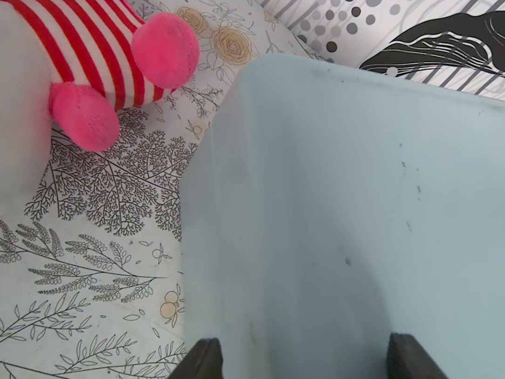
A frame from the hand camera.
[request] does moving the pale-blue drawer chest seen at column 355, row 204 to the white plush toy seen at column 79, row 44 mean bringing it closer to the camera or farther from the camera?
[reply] farther
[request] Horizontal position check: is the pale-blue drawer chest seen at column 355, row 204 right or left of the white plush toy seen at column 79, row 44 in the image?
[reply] right
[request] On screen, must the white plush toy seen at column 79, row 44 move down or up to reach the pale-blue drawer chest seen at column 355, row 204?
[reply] down
